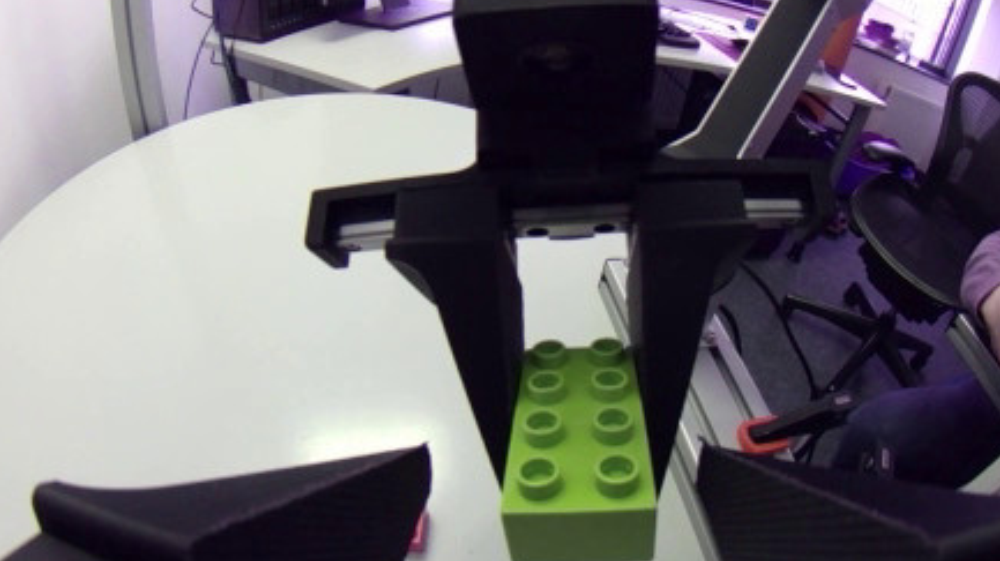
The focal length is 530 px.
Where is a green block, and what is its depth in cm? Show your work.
Position in the image: (583, 444)
Endpoints: (507, 454), (648, 450)
Apparent size = sqrt((648 - 507)^2 + (454 - 450)^2) = 141 px
Physical size: about 3.0 cm
Depth = focal length * physical size / apparent size = 530 * 3.0 / 141 = 11.3 cm
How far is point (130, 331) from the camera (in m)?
0.38
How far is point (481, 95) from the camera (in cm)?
11.9
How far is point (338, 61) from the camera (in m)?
0.91
